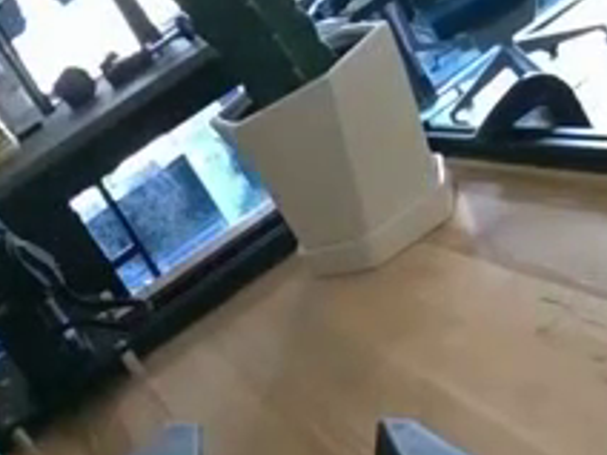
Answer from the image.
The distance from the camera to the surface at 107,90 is 1.347 m.
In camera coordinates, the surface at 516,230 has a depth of 0.605 m.
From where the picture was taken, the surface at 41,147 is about 1.184 m away.
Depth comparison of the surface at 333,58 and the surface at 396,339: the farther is the surface at 333,58.
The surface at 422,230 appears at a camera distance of 0.680 m.
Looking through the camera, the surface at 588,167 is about 0.632 m away.
